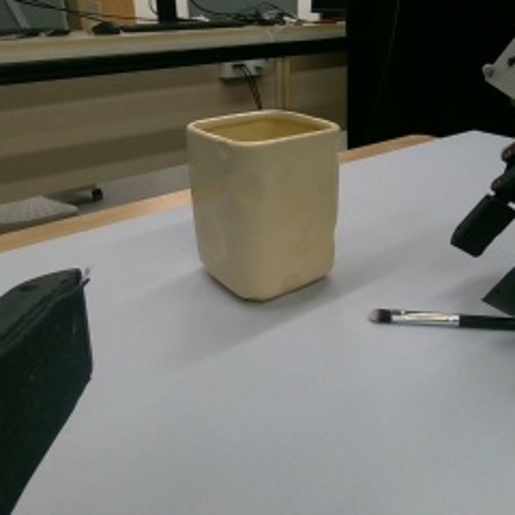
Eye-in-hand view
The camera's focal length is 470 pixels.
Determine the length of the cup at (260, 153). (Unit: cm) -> 13.7 cm
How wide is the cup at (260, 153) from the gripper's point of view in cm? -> 9.4 cm
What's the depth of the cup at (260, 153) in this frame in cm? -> 26.2 cm
